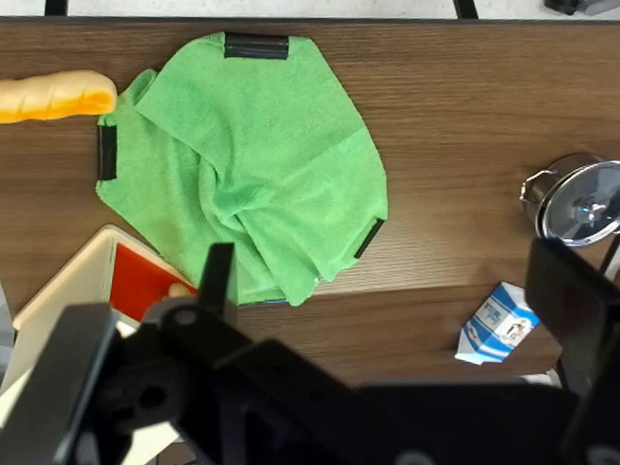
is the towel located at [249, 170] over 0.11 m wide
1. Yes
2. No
1. Yes
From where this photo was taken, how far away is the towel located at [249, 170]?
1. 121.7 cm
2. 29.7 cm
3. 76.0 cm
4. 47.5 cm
4. 47.5 cm
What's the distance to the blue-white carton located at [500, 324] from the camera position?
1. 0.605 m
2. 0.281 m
1. 0.605 m
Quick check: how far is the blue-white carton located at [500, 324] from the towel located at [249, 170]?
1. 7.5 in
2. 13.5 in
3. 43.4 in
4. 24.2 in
2. 13.5 in
